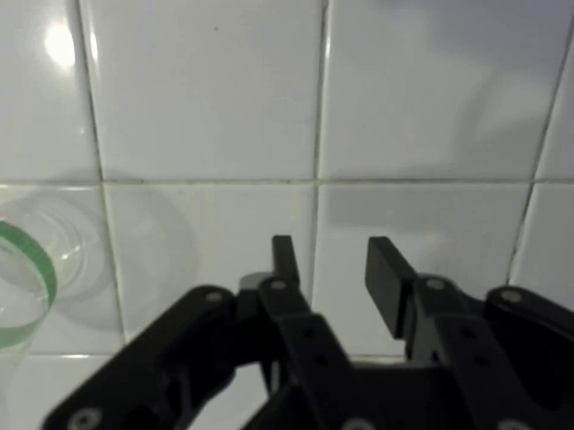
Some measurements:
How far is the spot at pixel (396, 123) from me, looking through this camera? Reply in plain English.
The range from the camera to the spot at pixel (396, 123) is 22.1 centimetres.
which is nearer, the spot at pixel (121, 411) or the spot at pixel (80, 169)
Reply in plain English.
When the spot at pixel (121, 411) and the spot at pixel (80, 169) are compared by distance to the camera, the closer is the spot at pixel (121, 411).
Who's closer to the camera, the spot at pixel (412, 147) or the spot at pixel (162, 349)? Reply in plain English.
Of the spot at pixel (412, 147) and the spot at pixel (162, 349), the lower depth value goes to the spot at pixel (162, 349).
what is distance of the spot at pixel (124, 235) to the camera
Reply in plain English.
From the look of it, the spot at pixel (124, 235) is 23.6 centimetres from the camera.
